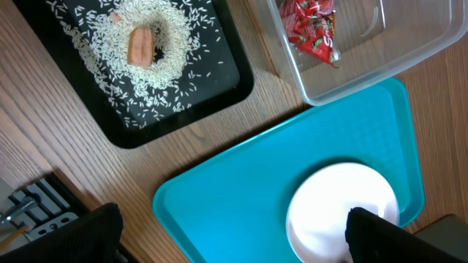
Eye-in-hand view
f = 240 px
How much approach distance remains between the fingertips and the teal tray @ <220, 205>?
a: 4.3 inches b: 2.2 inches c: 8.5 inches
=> c
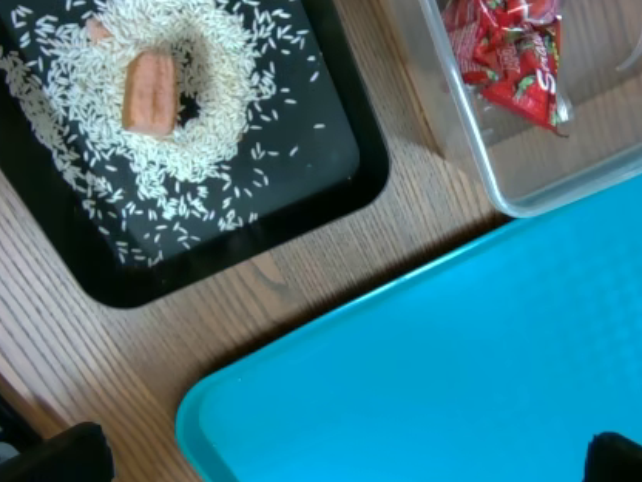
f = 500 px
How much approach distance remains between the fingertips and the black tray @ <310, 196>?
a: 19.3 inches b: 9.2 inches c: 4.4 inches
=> b
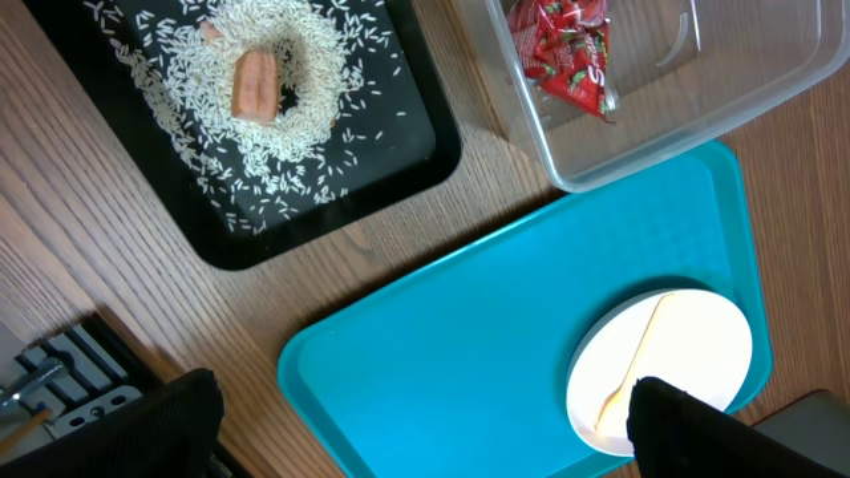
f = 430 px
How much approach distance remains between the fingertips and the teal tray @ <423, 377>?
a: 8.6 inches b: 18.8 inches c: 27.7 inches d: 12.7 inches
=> a
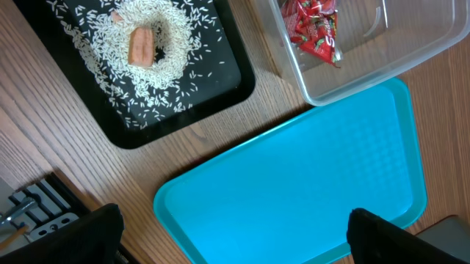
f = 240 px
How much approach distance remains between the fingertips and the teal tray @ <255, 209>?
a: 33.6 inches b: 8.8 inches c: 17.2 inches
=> b
